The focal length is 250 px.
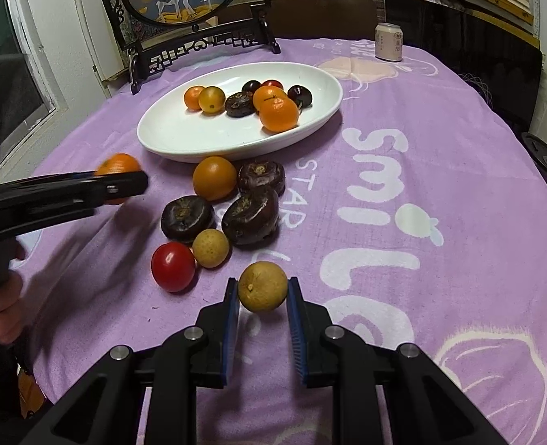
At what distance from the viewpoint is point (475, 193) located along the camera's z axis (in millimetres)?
173

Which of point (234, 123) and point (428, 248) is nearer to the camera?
point (428, 248)

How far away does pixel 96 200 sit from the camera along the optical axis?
0.106 m

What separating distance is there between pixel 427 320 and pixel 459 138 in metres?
0.230

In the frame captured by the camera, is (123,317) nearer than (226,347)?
No

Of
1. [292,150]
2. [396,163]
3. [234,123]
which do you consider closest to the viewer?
[396,163]

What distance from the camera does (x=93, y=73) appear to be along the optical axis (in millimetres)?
989

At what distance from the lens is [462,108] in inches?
10.42

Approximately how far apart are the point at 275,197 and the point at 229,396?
0.127 metres

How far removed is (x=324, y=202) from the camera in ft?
0.631

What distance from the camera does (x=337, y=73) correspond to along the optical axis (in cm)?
37.1

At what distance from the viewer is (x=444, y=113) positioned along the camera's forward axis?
260 mm

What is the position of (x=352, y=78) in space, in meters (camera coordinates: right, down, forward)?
(0.133, -0.236, 0.349)

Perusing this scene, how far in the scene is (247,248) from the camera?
0.174 metres

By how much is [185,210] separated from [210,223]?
2.0cm

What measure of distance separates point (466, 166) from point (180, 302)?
287 mm

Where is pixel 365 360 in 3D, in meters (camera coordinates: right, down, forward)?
(0.028, 0.041, 0.062)

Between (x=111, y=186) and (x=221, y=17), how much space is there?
135.1 centimetres

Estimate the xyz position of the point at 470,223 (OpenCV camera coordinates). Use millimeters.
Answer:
(160, 1, 156)

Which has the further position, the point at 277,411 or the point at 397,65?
the point at 397,65

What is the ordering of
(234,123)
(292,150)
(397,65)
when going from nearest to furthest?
(292,150) → (234,123) → (397,65)

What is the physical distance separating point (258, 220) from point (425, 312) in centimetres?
12.0

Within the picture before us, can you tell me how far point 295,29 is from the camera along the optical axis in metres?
0.963
